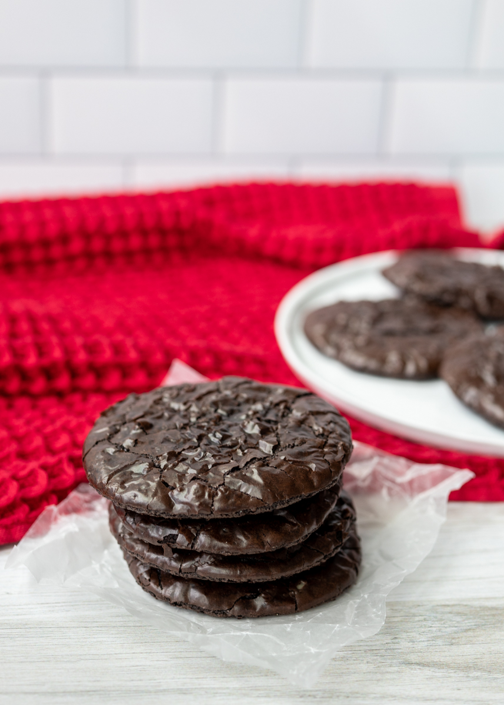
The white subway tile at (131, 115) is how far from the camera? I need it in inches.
34.9 in.
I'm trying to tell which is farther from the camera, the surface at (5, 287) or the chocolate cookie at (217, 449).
The surface at (5, 287).
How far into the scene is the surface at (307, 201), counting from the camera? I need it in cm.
76.8 cm.
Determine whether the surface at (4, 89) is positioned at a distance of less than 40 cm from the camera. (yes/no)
No.
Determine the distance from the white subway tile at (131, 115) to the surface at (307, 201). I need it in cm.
21.2 cm.
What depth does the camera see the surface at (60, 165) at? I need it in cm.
91.0 cm.
